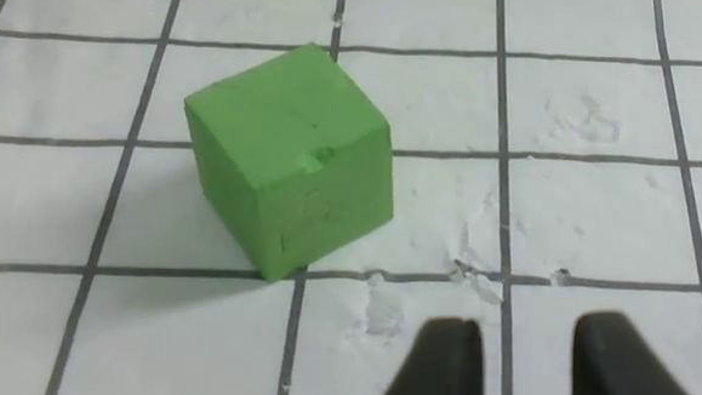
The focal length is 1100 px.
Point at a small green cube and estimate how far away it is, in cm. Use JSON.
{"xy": [287, 127], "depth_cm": 24.0}
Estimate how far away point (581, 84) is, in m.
0.309
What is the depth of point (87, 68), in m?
0.302
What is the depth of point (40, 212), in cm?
26.6
